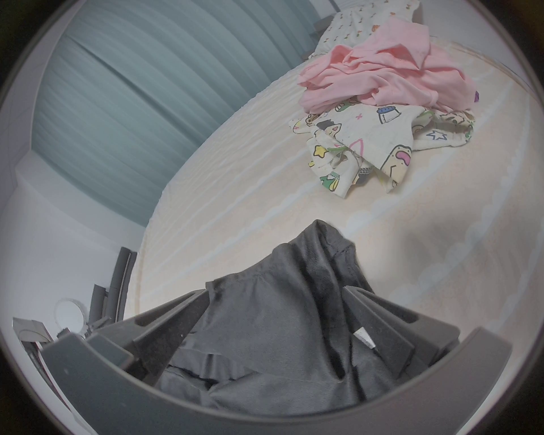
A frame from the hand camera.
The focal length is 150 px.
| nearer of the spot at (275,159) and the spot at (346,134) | spot at (346,134) |
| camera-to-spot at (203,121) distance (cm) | 113 |
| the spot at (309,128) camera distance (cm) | 25 |
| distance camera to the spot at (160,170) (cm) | 137 |
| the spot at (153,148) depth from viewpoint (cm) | 116 |
